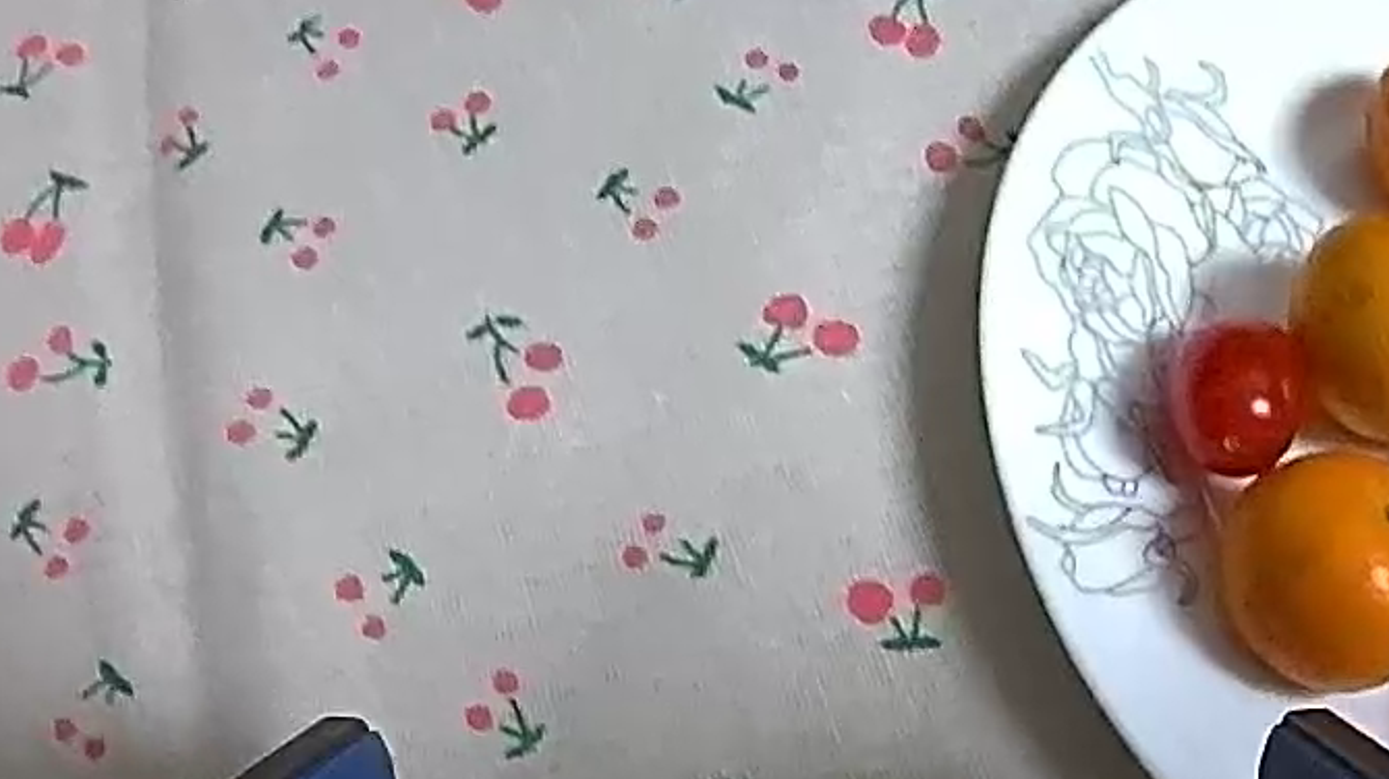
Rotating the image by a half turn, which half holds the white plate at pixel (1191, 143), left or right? left
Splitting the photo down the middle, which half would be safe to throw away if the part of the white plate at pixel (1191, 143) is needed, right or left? left
